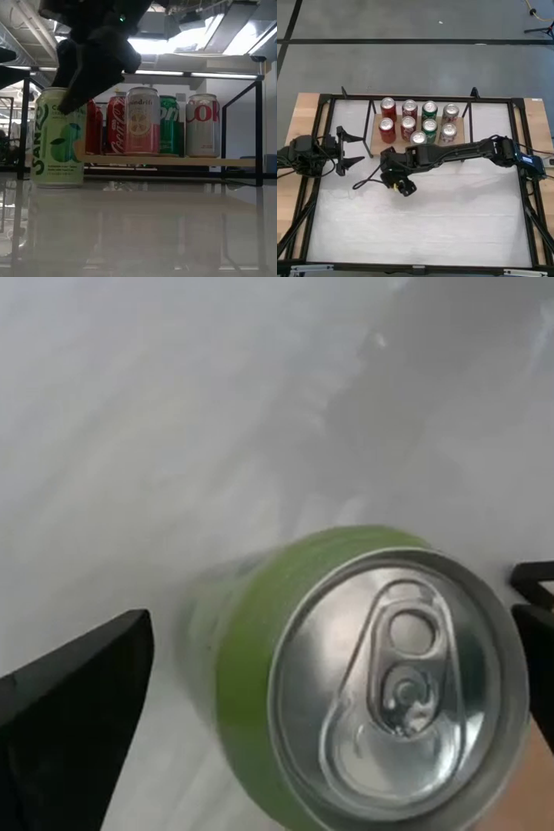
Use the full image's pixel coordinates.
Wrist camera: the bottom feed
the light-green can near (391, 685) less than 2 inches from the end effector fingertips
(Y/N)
Y

